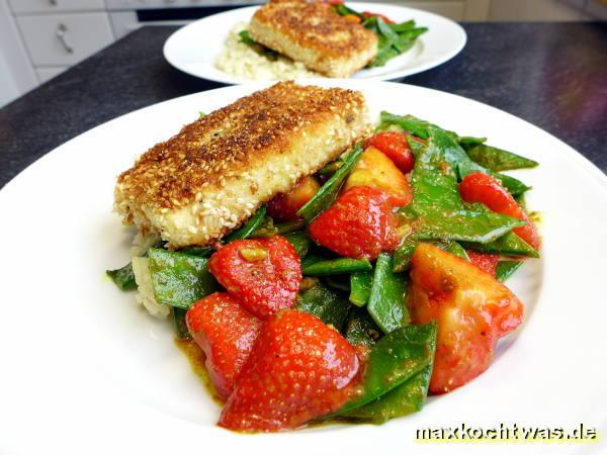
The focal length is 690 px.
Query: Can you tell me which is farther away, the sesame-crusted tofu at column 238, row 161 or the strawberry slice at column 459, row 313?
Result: sesame-crusted tofu
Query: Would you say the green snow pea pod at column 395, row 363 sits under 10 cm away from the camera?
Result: Nope
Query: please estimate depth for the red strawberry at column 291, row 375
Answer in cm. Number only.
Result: 19.4
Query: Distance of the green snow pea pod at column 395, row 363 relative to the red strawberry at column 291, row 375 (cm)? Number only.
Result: 3.1
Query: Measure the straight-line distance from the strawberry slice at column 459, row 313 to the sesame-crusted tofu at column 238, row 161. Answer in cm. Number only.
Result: 9.7
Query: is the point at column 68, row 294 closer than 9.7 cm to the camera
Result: Nope
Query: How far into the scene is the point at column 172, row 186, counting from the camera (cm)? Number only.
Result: 24.4
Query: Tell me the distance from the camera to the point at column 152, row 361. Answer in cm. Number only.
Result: 22.6
